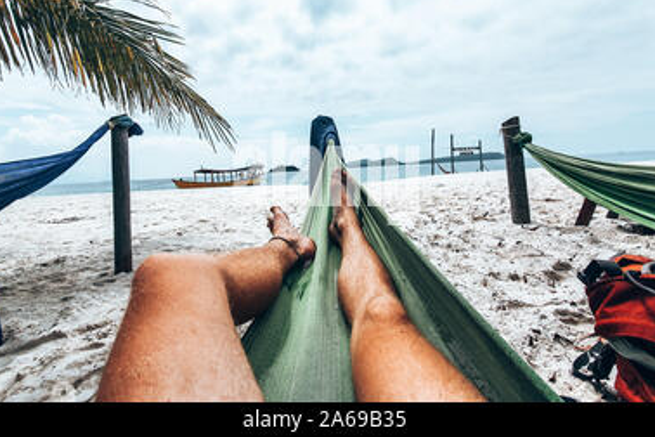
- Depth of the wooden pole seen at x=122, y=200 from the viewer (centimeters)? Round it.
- 348 centimeters.
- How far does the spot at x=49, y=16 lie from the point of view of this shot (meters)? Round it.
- 3.03 meters.
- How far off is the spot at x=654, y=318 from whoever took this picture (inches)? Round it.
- 63 inches.
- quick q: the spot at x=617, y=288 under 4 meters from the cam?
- Yep.
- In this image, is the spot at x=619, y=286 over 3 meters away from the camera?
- Nope.
